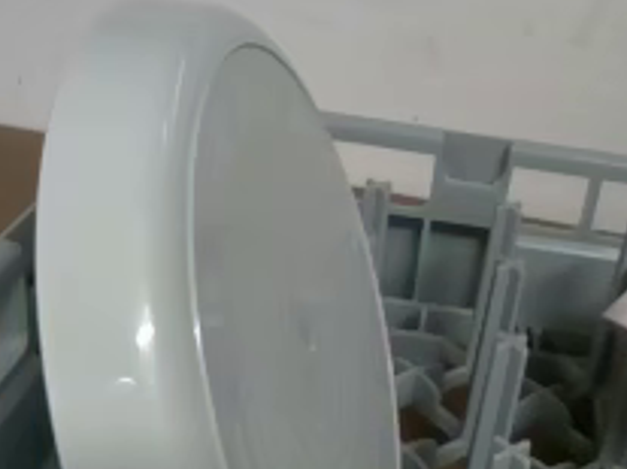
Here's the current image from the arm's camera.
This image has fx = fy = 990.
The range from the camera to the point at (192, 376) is 6.8 inches.
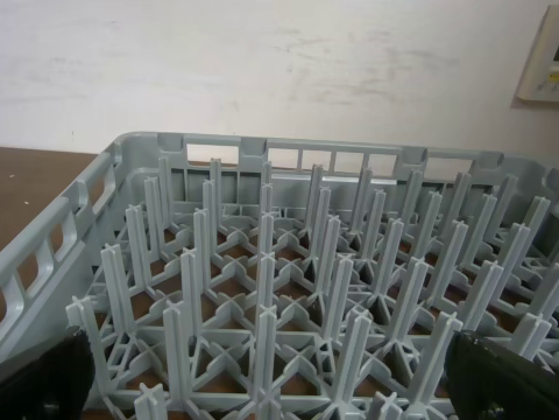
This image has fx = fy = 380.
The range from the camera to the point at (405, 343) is 11.7 inches.
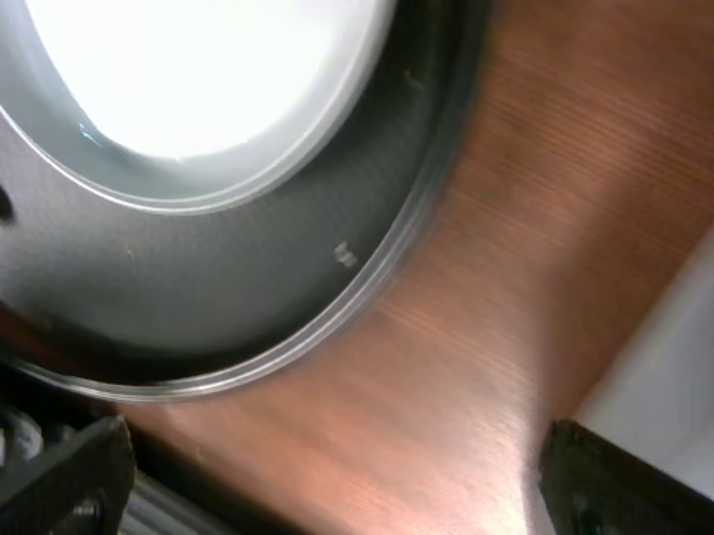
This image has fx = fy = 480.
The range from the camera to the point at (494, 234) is 7.1 inches.
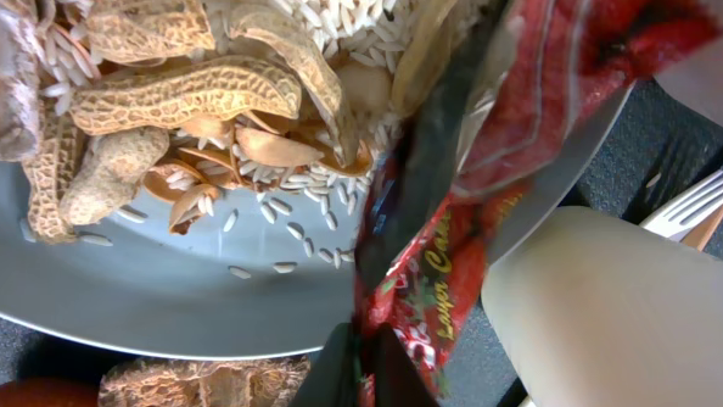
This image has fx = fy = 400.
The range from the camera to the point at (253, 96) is 2.9 inches.
